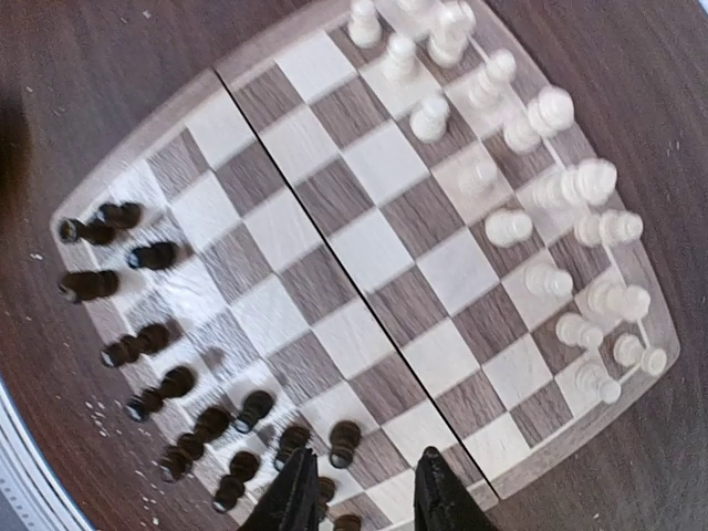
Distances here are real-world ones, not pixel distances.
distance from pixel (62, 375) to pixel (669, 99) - 484 mm
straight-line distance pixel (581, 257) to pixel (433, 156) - 91 mm
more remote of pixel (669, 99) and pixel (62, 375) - pixel (62, 375)
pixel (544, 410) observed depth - 172 mm
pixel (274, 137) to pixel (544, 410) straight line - 196 mm
